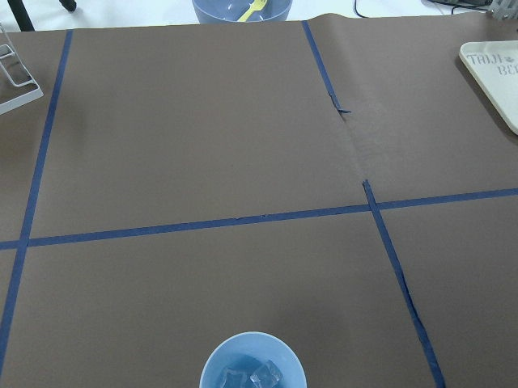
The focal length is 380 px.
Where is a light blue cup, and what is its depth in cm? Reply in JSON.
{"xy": [245, 351], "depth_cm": 31.1}
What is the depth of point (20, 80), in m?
0.540
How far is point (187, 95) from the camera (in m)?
0.551
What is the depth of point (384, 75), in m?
0.599
